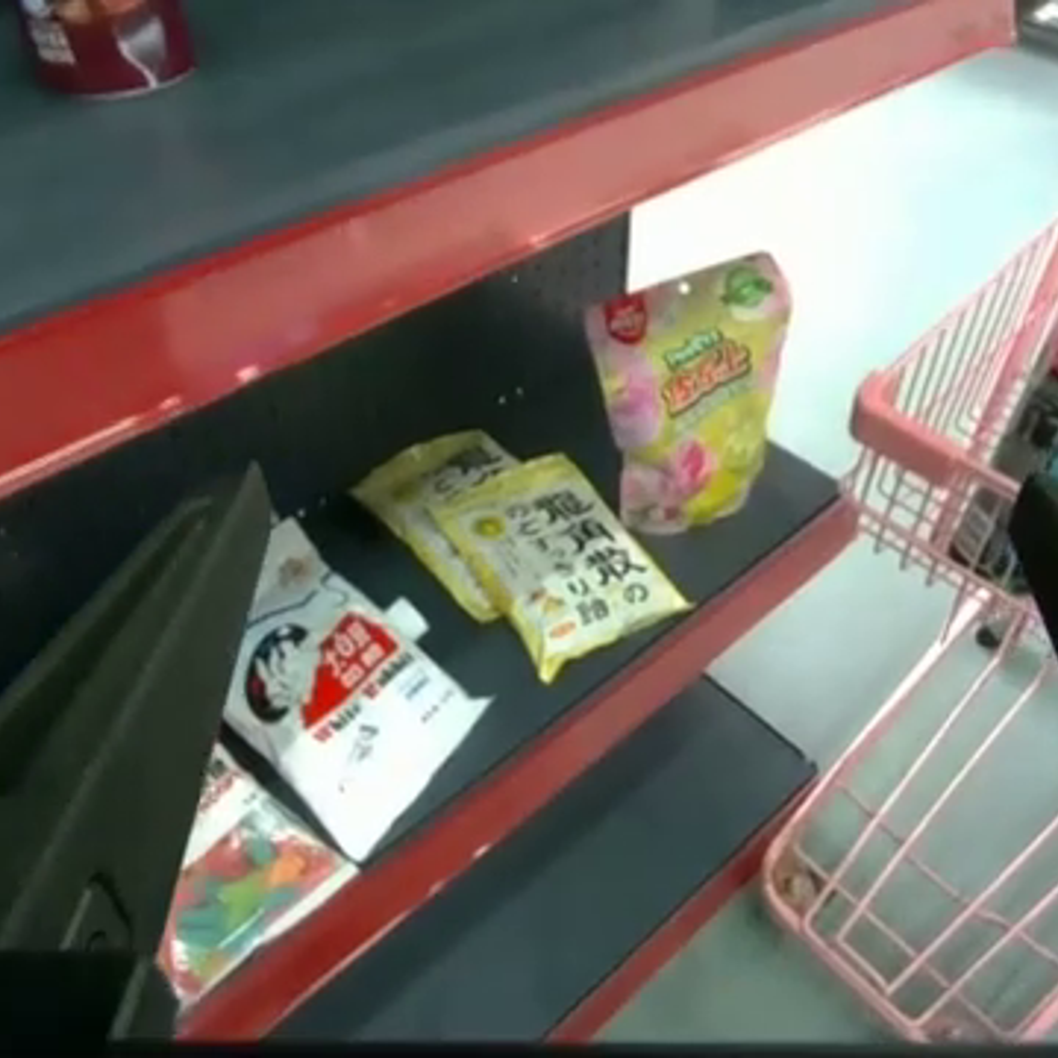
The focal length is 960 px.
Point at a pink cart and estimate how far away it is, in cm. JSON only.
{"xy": [965, 915], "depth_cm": 98.5}
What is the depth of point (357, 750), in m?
0.60
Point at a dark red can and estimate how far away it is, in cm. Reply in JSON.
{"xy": [110, 45], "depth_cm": 36.6}
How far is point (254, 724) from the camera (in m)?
0.59
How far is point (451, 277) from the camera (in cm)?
34.1
